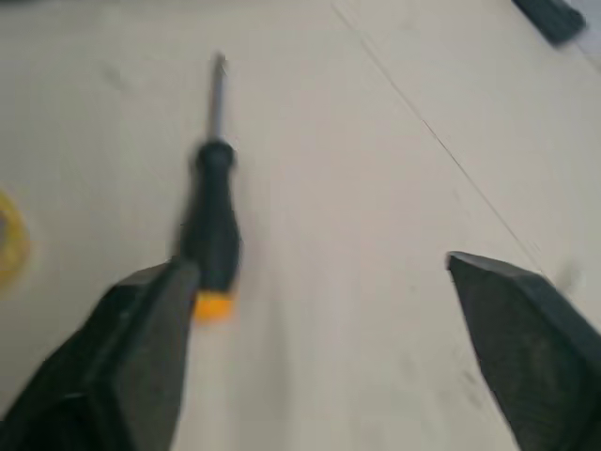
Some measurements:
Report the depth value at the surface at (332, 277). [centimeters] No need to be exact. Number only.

19

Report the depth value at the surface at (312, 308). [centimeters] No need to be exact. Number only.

18

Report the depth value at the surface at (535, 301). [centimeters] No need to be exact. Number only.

7

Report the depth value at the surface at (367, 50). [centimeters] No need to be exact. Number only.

29

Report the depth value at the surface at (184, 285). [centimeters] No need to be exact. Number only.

9

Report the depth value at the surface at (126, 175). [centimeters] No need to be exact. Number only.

17

